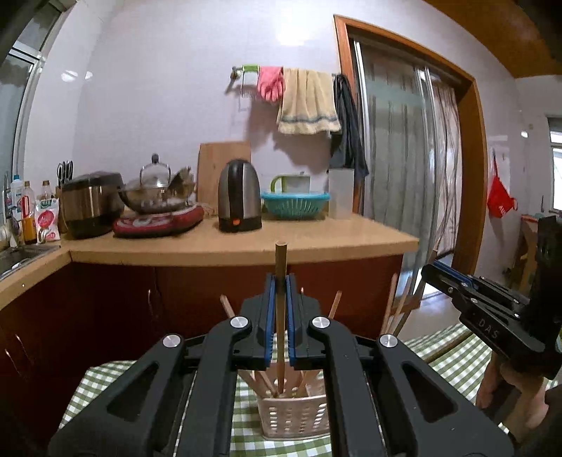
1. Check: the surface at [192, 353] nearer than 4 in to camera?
yes
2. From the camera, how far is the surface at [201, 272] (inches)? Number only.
20.7
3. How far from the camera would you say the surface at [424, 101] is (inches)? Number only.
46.6
